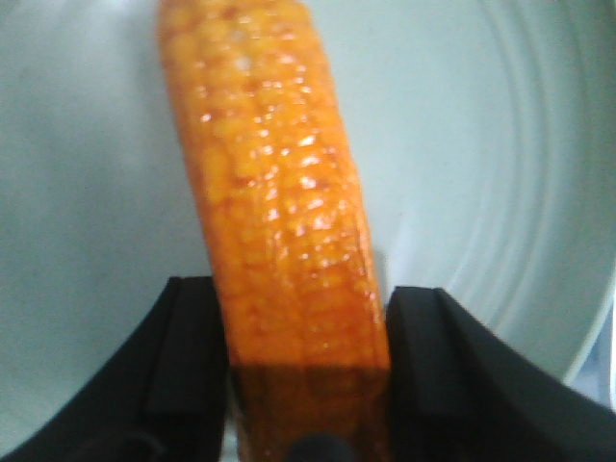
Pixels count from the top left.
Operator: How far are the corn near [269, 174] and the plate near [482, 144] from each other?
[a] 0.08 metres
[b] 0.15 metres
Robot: [a]
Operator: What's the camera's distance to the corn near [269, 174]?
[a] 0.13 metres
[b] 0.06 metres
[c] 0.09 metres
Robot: [c]
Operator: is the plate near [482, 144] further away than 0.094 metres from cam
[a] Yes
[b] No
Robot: [a]
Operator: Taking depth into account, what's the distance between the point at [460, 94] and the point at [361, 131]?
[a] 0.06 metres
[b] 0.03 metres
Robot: [b]
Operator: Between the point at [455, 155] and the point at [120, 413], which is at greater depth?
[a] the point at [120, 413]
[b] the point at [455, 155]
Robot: [b]
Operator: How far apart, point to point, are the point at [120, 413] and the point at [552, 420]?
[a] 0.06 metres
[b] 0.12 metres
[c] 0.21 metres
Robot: [a]
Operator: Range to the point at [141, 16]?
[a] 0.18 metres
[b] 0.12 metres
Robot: [b]
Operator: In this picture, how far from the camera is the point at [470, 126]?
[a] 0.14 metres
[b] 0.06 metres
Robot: [a]
